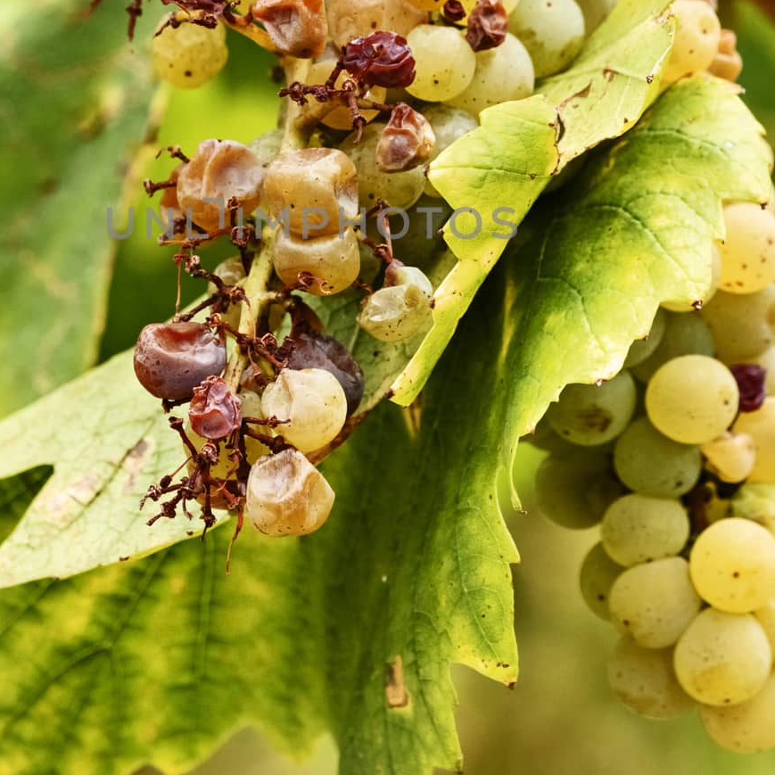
**Question:** Hey, how wide's the green grape @ column 723, row 658? (in inches) Reply in plain English.
**Answer:** To grasp the green grape @ column 723, row 658, the gripper must open about 0.6 inches.

**Question:** Which is farther from the spot the photo was taken from, the grape bunch @ column 372, row 94 or the green grape leaf @ column 375, row 546? Reply in plain English.
**Answer:** Comparing the grape bunch @ column 372, row 94 with the green grape leaf @ column 375, row 546, the object at greater depth is the green grape leaf.

**Question:** Tell me the distance from the camera to the green grape @ column 723, row 658. (in inches) Reply in plain English.
**Answer:** The distance between the lens and the green grape @ column 723, row 658 is 12.2 inches.

